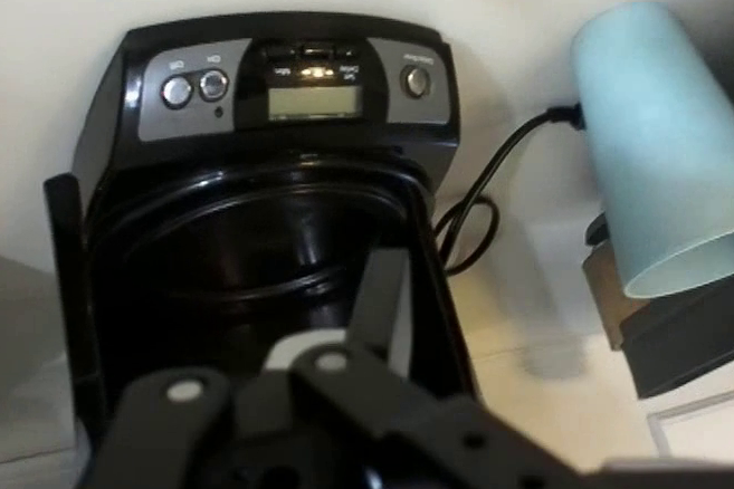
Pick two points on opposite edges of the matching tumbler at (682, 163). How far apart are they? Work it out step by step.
Physical size: about 14.4 cm
Edge pixels: (624, 5), (724, 278)
Apparent size = sqrt((724 - 624)^2 + (278 - 5)^2) = 291 px
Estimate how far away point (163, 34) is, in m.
0.305
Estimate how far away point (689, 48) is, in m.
0.400
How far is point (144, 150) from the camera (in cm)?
30.5
